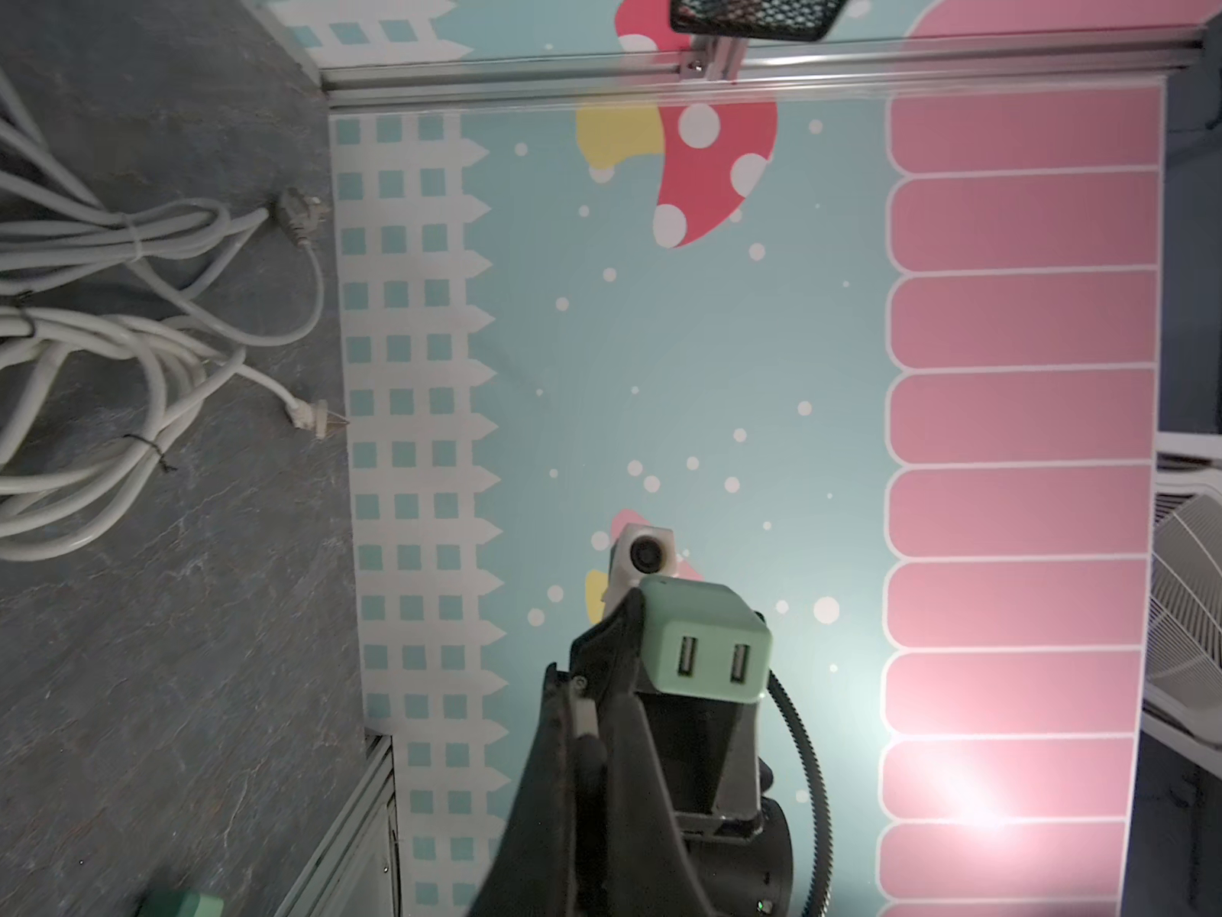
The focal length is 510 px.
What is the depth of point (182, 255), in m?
0.32
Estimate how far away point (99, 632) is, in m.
0.28
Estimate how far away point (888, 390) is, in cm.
60.0
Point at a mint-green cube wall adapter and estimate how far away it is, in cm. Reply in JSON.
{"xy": [707, 641], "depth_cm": 18.6}
